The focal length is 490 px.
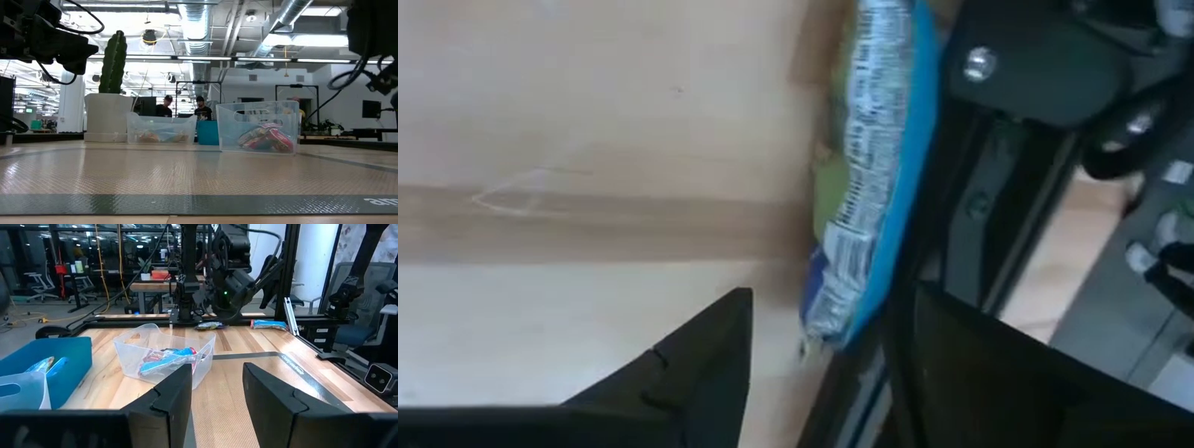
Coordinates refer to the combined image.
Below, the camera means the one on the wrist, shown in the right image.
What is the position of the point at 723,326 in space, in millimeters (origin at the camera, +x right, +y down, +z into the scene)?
(-12, 17, 84)

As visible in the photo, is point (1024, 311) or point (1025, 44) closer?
point (1025, 44)

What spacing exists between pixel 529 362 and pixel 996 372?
0.411 feet

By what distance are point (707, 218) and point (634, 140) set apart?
1.28 inches

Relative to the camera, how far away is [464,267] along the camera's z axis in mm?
118

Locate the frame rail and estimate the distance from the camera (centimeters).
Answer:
(1013, 174), 17.5 centimeters

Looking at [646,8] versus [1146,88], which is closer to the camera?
[646,8]

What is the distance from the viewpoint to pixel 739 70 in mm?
128

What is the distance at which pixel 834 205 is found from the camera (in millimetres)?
146

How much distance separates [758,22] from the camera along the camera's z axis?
125 mm

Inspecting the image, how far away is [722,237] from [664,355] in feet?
0.262

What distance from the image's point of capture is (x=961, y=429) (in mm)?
85

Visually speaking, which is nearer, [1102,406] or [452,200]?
[1102,406]

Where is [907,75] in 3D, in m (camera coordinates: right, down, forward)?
(0.029, -0.038, 0.127)

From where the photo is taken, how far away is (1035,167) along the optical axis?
17.8 centimetres

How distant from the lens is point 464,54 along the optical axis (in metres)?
0.098

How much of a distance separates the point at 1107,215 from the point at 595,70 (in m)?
0.280

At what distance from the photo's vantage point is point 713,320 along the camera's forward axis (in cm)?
8.7
